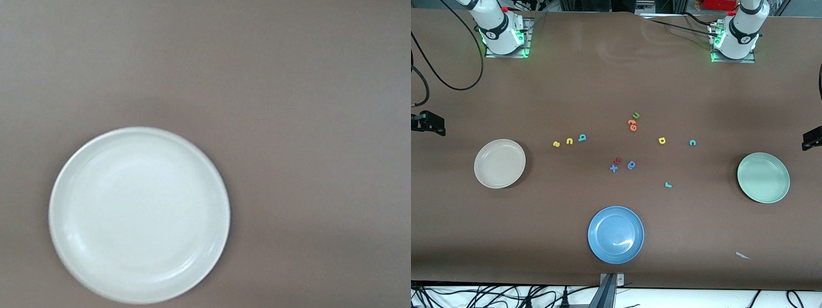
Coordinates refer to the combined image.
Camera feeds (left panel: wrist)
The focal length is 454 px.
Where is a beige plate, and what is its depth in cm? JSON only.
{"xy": [138, 216], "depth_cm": 52.1}
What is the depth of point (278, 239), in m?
0.529
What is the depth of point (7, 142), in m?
0.512
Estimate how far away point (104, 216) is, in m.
0.521
